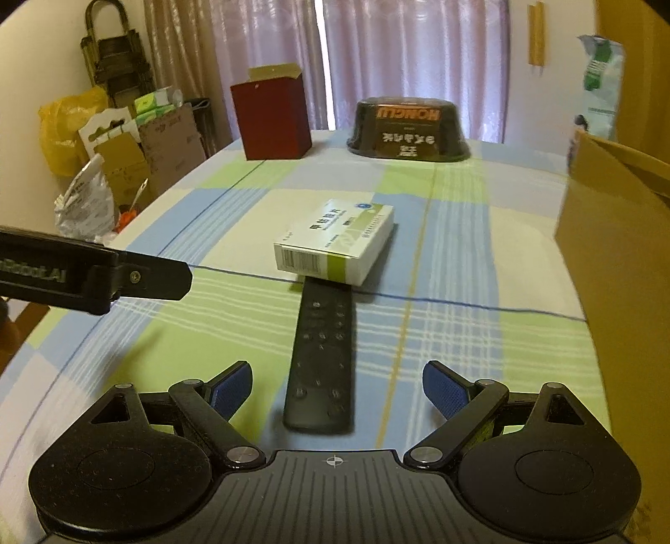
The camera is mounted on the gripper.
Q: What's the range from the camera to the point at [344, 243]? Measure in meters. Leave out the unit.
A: 0.236
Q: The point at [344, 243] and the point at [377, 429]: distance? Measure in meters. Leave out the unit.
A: 0.135
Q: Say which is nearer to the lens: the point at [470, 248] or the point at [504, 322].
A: point at [504, 322]
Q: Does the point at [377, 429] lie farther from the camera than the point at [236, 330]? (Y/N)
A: N
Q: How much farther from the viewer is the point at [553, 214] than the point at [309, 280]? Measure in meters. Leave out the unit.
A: 0.071
